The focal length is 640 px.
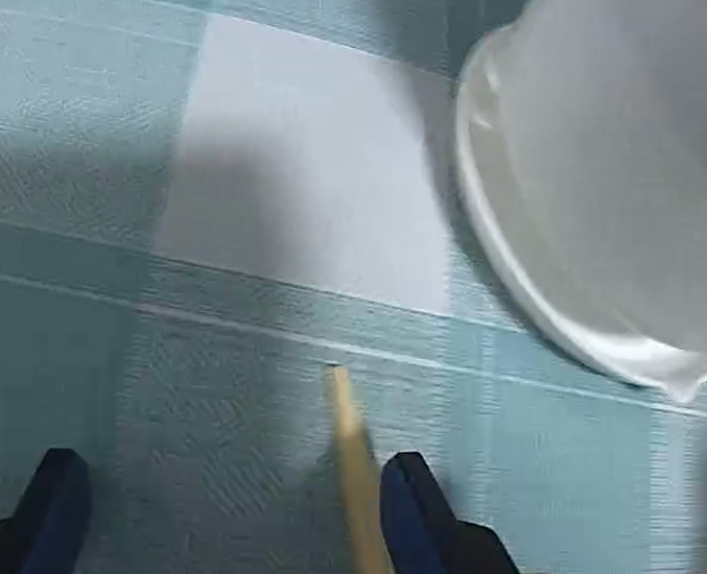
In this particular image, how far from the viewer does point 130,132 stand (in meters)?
0.147

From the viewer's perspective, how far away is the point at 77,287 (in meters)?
0.131

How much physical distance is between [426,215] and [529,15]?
0.193 ft

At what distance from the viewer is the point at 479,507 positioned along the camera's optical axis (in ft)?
0.483

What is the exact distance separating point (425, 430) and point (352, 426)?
1.9 cm

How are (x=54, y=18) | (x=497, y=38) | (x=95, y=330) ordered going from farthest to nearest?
(x=497, y=38) > (x=54, y=18) > (x=95, y=330)

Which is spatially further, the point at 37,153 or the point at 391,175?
the point at 391,175

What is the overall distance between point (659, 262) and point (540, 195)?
3.2 cm

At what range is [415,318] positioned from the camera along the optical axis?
157mm

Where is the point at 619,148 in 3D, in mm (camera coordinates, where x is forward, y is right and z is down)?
(118, 53, -27)

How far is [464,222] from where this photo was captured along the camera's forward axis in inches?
6.79

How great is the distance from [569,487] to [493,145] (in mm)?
89

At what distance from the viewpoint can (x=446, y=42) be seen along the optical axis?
19.4 cm

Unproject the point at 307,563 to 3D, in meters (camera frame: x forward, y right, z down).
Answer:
(0.130, -0.008, 0.059)

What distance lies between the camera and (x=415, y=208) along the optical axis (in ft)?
0.552

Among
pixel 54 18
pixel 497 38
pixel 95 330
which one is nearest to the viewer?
pixel 95 330

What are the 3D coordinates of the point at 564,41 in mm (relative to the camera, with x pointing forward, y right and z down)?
(127, 47, -52)

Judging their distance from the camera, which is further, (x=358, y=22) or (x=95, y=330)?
(x=358, y=22)

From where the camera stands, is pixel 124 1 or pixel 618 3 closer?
pixel 618 3

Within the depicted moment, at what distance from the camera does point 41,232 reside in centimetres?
13.1

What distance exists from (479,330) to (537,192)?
0.039m

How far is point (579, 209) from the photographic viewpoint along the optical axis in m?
0.135

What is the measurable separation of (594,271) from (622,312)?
0.014 metres
